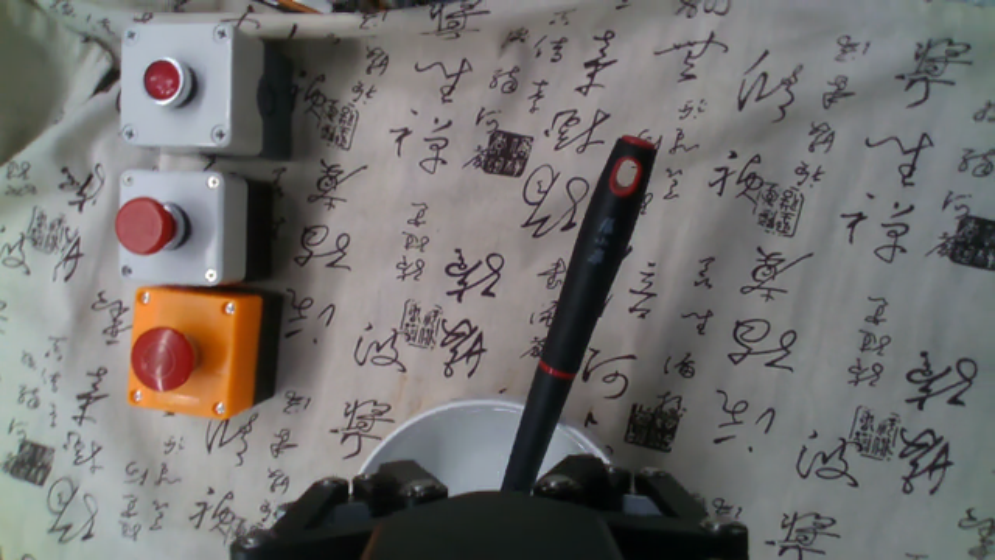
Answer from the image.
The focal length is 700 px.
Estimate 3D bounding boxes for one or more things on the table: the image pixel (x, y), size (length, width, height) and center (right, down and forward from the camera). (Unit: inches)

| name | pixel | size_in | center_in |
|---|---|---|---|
| orange push button box | [212, 353] | [3.2, 3.0, 3.1] | [-7.7, 1.8, 18.7] |

